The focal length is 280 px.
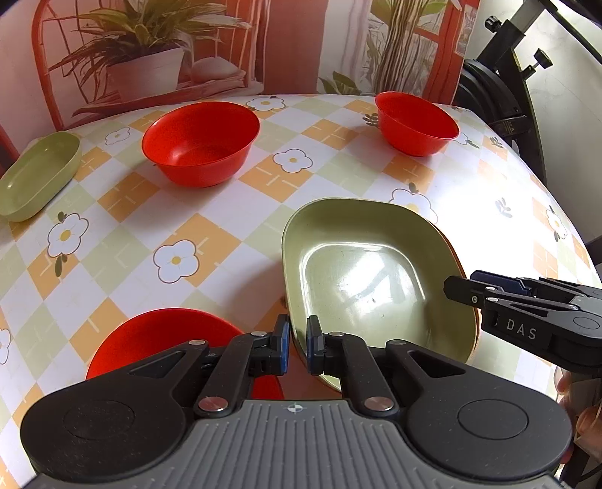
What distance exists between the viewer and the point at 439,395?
0.189ft

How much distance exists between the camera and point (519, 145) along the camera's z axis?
54.8 centimetres

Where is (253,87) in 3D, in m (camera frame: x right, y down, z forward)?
(-0.083, -0.330, 0.485)

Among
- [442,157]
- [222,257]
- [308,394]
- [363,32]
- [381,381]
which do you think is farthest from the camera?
[363,32]

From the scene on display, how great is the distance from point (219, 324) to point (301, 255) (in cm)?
7.9

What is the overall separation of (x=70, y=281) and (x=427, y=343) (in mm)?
310

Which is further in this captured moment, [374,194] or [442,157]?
[442,157]

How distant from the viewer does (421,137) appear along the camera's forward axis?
0.28m

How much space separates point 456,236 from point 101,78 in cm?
59.9

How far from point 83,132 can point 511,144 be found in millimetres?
990

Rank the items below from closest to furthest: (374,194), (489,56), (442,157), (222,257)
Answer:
(222,257), (374,194), (442,157), (489,56)

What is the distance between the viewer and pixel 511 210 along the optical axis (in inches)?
11.86

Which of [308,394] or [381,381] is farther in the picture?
[308,394]

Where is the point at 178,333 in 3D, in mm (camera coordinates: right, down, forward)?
(-69, 48, 153)

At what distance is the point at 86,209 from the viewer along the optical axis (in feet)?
0.80

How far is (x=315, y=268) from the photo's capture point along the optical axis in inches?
7.85

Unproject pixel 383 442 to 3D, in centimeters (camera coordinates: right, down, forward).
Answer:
(1.8, 3.8, 4.5)

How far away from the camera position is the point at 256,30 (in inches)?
15.08

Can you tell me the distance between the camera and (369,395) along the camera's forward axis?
6.1 centimetres

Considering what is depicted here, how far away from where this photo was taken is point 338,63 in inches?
19.12

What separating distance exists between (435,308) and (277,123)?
0.950 ft

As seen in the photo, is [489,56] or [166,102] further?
[489,56]

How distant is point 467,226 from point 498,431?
0.29m
